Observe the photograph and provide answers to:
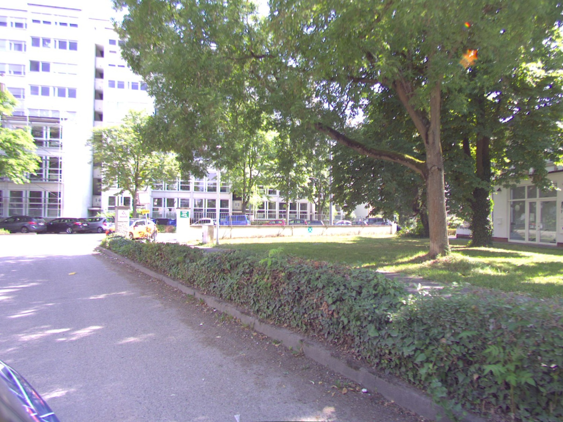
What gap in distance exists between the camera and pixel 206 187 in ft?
166

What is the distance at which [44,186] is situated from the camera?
129ft

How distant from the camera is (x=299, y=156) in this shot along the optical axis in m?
15.5

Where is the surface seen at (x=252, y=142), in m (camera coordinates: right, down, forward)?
(-1.22, -2.87, 15.23)

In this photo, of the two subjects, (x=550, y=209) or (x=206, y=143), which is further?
(x=550, y=209)

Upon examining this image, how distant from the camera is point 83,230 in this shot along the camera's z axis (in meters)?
33.3

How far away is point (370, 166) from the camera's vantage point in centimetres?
1401

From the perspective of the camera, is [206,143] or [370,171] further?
[370,171]

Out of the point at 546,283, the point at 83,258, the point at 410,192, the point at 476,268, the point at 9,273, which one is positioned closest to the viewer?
the point at 546,283

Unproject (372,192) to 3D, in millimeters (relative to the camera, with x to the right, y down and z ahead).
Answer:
(3588, -712, 13706)

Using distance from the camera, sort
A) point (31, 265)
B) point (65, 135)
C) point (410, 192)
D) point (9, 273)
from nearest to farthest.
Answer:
point (9, 273) → point (31, 265) → point (410, 192) → point (65, 135)

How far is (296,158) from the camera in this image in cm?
1539

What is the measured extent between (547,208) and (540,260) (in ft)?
43.1

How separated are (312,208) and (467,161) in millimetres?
49124

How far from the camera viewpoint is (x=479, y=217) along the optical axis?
49.7ft

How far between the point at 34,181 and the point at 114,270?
3733 centimetres

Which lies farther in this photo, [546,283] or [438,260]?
[438,260]

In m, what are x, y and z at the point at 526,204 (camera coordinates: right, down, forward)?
(15.40, -0.40, 21.40)

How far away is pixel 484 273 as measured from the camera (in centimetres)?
772

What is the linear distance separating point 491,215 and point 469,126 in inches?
155

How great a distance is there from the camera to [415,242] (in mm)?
19172

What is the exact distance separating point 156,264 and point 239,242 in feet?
34.5

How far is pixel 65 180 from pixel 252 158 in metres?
33.3
